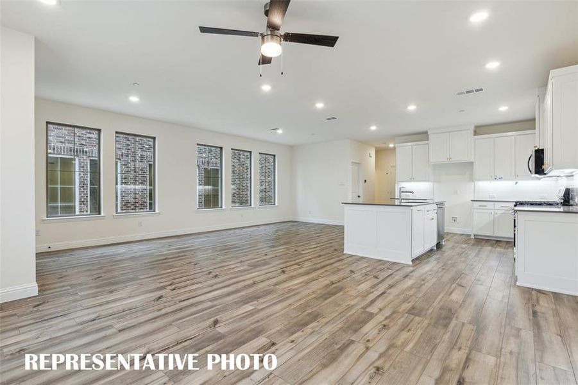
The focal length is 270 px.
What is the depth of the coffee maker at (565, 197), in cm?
469.1
